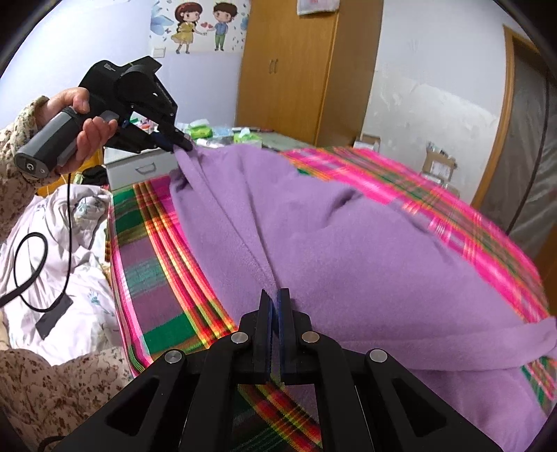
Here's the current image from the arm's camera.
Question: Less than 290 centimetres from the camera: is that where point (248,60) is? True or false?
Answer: True

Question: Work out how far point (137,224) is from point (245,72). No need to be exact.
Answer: About 162 centimetres, straight-line.

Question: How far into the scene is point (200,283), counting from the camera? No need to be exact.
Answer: That's 16 centimetres.

